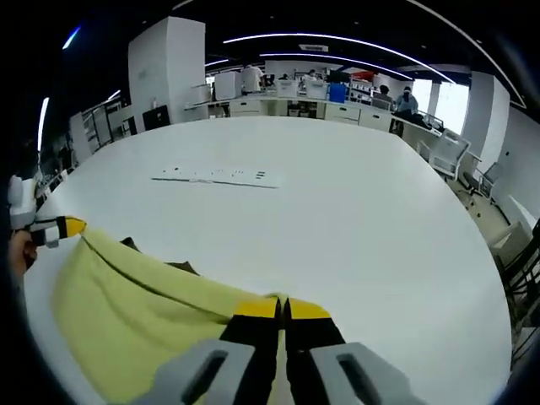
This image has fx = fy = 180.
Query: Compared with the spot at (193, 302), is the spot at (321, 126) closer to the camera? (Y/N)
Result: N
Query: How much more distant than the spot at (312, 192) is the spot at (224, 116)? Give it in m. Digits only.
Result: 2.841
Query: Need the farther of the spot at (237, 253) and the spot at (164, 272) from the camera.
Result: spot at (237, 253)
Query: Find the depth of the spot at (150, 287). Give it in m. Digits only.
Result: 0.126
